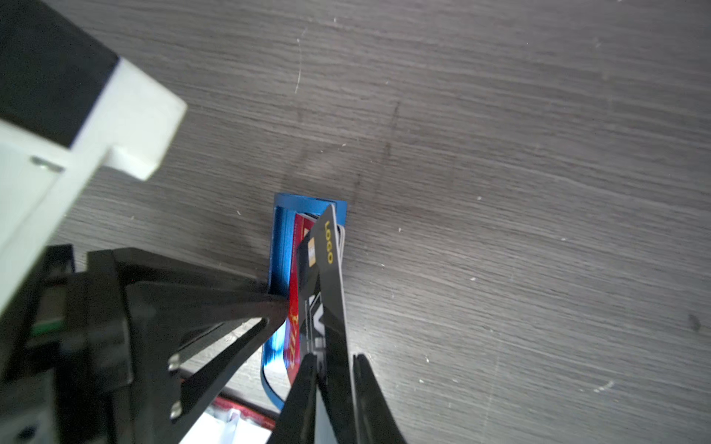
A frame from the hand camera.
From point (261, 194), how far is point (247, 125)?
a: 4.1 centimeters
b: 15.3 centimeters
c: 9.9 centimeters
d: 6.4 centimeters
a
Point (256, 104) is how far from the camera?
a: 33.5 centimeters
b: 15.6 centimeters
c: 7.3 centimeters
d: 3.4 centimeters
b
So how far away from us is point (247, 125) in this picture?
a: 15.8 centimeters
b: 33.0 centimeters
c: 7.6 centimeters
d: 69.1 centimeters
a
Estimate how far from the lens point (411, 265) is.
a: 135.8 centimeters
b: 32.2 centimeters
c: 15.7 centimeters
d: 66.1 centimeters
c
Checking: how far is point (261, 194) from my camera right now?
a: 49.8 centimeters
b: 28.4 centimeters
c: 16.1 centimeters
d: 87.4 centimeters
c
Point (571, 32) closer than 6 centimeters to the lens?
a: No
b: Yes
a
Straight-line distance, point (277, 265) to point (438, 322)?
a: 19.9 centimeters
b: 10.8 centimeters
b
